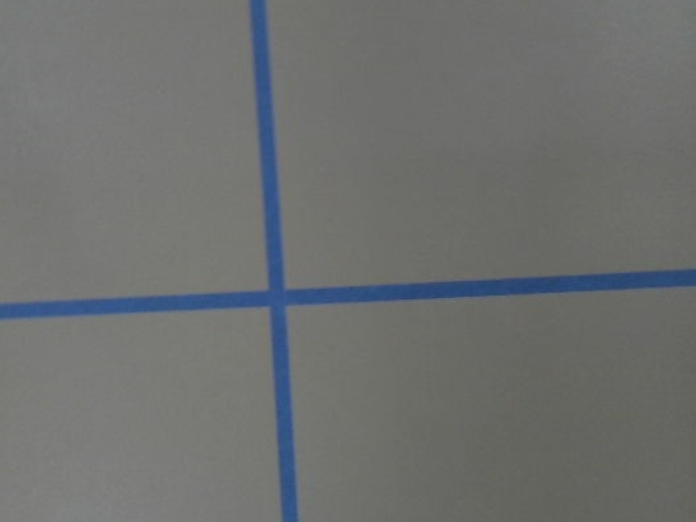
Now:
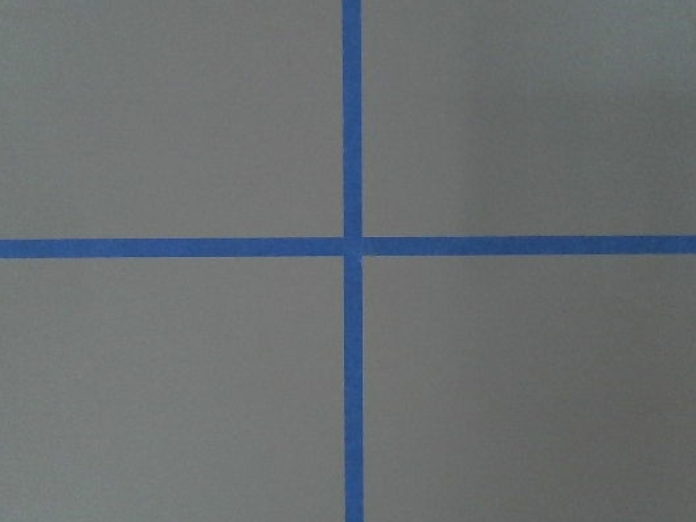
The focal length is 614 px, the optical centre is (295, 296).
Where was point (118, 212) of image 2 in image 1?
[77, 278]
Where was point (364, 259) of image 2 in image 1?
[287, 308]
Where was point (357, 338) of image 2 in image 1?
[285, 377]
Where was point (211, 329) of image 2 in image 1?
[159, 374]
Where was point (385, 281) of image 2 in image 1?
[307, 327]
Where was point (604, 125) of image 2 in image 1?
[493, 180]
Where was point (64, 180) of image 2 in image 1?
[31, 254]
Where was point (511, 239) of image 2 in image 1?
[415, 285]
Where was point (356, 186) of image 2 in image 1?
[277, 245]
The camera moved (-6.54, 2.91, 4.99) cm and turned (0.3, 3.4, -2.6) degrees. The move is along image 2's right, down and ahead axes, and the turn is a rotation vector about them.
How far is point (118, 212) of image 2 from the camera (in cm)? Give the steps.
Match in image 1: (77, 278)
Lens distortion: small
With the camera's turn undone = (77, 278) rotated by (-0.3, -3.4, 2.6) degrees = (36, 270)
Parallax in x = 36 - 118 = -82 px
Pixels from centre = 36 - 295 = -259 px
Depth = (focal length * move right - pixels from centre * move ahead) / parallax = (614 * (-6.54) - (-259) * 4.99) / (-82) = (-4015.56 - (-1292.41)) / (-82) = -2723.15 / (-82) = 33.2 cm
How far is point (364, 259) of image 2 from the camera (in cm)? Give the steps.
Match in image 1: (287, 308)
Lens distortion: small
With the camera's turn undone = (287, 308) rotated by (-0.3, -3.4, 2.6) degrees = (250, 310)
Parallax in x = 250 - 364 = -114 px
Pixels from centre = 250 - 295 = -45 px
Depth = (focal length * move right - pixels from centre * move ahead) / parallax = (614 * (-6.54) - (-45) * 4.99) / (-114) = (-4015.56 - (-224.55)) / (-114) = -3791.01 / (-114) = 33.3 cm
